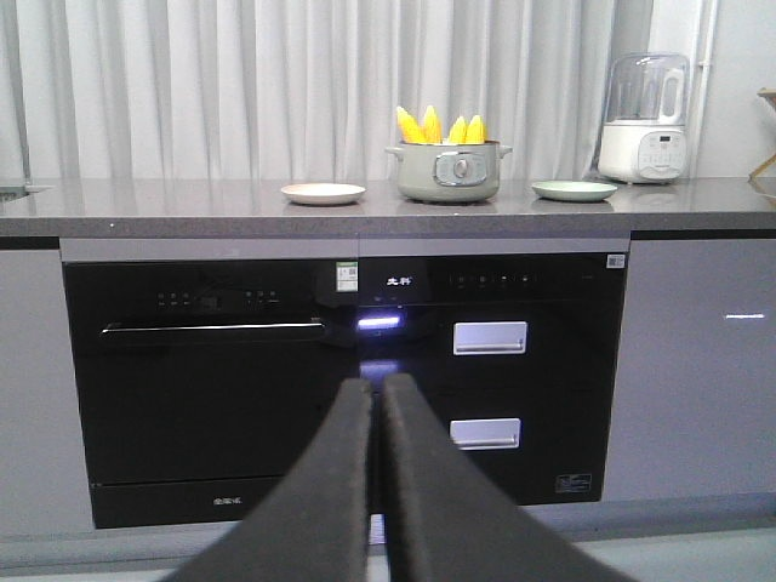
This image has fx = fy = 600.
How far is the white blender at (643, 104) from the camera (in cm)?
173.9
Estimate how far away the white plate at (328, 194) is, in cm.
133.4
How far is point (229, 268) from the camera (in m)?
1.216
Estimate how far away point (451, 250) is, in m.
1.256
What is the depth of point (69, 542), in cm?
133.2
